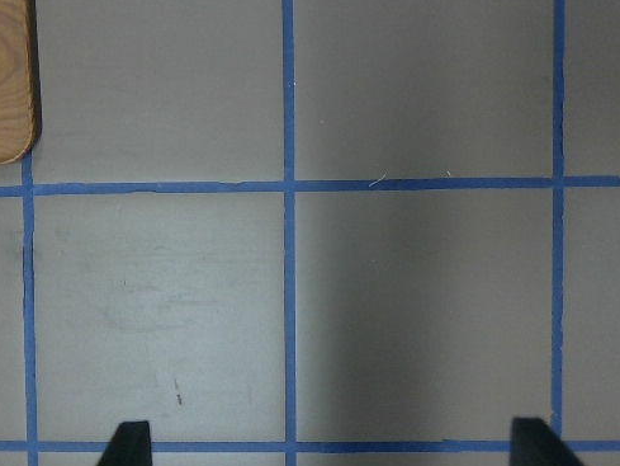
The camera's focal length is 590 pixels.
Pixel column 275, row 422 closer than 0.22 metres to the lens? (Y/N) N.
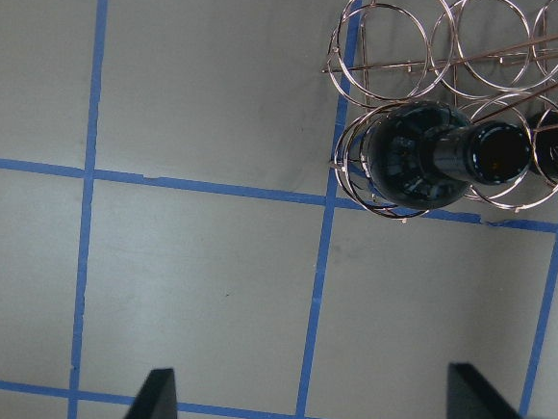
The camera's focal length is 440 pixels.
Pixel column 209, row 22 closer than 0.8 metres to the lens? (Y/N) Y.
